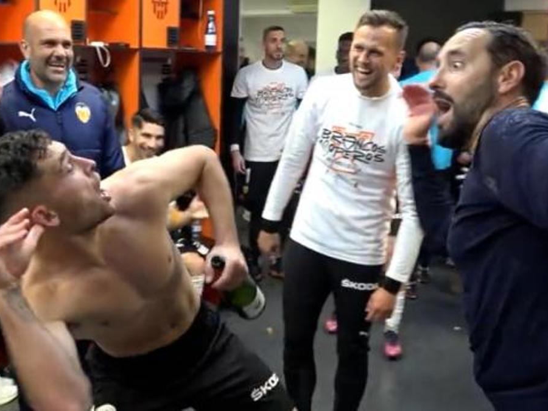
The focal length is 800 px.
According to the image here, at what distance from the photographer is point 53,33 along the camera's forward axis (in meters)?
3.32

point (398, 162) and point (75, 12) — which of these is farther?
point (75, 12)

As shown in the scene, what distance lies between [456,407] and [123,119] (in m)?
2.54

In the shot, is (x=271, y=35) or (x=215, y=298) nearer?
(x=215, y=298)

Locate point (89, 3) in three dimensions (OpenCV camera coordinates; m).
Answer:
(-1.10, -1.20, 4.79)

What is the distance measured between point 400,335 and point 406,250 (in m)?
1.81

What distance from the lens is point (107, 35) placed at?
16.0 feet

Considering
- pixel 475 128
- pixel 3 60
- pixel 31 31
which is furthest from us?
pixel 3 60

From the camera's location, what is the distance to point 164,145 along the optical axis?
14.7 ft

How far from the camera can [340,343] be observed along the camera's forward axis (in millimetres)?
2858

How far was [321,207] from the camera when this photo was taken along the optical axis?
9.23 ft

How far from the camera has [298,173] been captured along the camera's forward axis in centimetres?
299

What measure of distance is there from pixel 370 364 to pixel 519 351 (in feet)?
8.47

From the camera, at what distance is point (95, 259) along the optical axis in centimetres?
207

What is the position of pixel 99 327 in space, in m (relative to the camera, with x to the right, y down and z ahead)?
(-0.45, 0.32, 2.10)

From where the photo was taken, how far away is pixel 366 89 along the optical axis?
9.01ft

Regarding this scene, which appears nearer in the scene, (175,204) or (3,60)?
(175,204)

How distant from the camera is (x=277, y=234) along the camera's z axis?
2999 millimetres

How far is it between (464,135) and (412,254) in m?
1.10

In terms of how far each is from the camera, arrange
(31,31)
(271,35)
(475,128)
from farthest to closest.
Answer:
(271,35)
(31,31)
(475,128)

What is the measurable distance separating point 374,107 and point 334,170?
0.26 m

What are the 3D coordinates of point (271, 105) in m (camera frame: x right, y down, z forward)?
(-0.01, -0.68, 5.40)

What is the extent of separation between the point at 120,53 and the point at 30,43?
1.52 m
